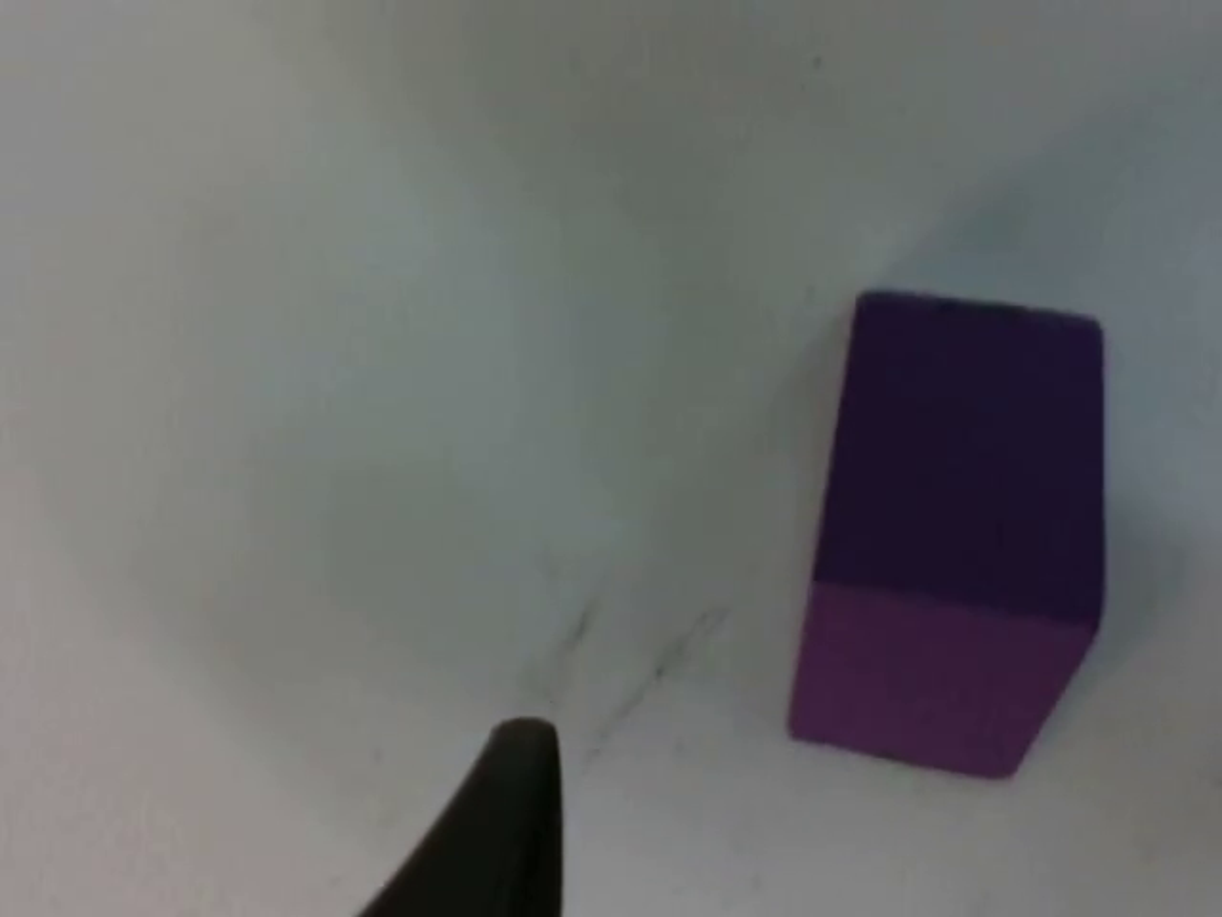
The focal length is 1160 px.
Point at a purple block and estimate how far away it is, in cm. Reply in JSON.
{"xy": [957, 610], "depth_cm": 12.5}
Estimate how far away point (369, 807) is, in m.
0.181
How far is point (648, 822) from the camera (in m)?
0.171
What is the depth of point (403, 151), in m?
0.165
